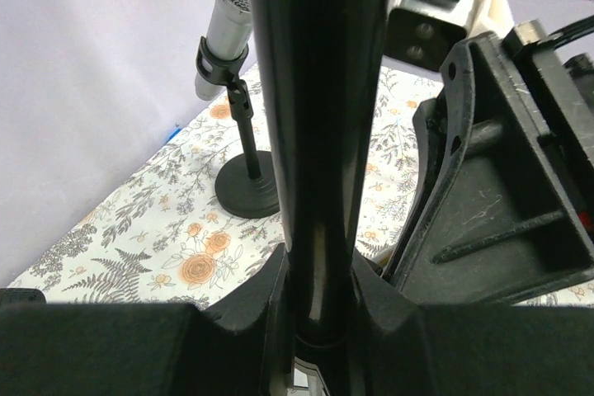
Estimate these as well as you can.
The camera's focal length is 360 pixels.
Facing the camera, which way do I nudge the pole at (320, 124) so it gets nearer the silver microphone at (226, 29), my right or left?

Right.

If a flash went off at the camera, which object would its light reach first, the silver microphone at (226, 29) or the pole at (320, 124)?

The pole.

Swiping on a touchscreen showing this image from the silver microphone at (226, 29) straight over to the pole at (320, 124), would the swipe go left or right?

Right.

